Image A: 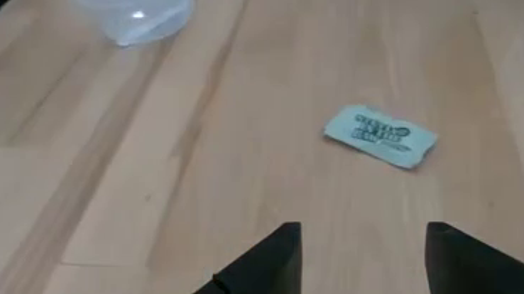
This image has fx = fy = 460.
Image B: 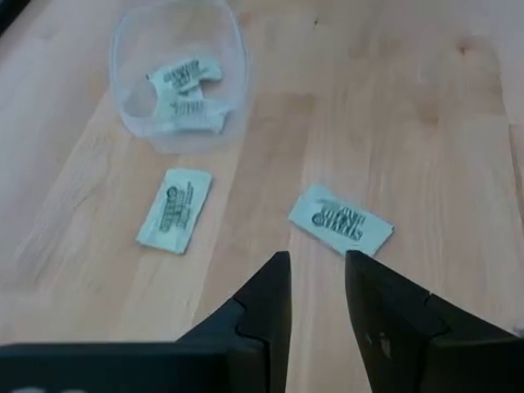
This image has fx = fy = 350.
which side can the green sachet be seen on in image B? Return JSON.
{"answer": "right"}
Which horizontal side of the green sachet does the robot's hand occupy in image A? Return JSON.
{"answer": "left"}
